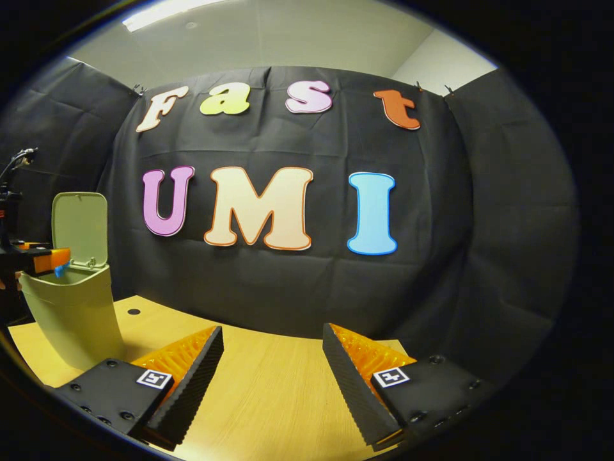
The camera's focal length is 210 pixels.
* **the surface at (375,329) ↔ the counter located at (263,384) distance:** 16.6 inches
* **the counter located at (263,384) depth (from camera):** 13.6 inches
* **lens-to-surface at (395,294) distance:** 23.6 inches
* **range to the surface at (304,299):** 24.4 inches
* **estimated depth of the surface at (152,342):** 15.5 inches
